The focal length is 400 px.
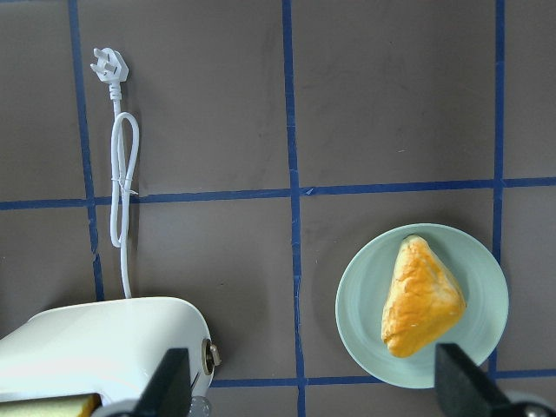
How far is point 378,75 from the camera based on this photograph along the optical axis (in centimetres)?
45.2

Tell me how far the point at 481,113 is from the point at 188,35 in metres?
0.34

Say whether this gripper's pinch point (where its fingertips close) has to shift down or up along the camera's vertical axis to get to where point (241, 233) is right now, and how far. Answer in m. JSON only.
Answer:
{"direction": "up", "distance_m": 0.027}

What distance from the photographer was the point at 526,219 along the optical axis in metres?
0.47

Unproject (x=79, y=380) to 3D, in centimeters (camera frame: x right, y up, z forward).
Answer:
(-17.3, -14.9, 33.9)

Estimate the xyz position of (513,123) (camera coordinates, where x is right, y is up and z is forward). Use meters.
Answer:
(0.262, 0.093, 0.455)

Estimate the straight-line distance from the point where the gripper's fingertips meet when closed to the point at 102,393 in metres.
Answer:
0.26

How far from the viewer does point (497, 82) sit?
450 mm

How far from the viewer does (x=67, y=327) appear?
1.391 feet

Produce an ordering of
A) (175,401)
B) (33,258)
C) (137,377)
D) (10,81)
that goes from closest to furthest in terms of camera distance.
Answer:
1. (175,401)
2. (137,377)
3. (10,81)
4. (33,258)

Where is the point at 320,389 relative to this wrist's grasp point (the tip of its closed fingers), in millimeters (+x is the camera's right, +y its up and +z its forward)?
(36, -172, 346)

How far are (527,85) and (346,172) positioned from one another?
22.4 cm

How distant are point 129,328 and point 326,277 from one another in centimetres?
22.5

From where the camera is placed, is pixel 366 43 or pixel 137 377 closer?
pixel 137 377

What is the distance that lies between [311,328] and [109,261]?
0.26 metres

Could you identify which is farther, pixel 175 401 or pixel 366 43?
pixel 366 43

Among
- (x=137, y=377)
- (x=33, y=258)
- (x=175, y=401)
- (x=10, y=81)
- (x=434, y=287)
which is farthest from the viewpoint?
(x=33, y=258)

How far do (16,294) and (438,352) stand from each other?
533 millimetres

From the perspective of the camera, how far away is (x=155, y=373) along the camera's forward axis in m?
0.12

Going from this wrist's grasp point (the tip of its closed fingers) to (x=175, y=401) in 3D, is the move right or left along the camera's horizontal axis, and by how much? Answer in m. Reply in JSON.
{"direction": "left", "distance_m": 0.044}

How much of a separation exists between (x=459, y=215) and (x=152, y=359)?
365mm

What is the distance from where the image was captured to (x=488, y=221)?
1.548ft

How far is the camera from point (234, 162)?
470 mm

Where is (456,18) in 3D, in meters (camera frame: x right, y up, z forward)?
(0.191, 0.207, 0.441)

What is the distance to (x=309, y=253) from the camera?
48.3 centimetres

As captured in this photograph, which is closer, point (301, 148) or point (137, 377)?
point (137, 377)

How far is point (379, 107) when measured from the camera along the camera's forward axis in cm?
45.7
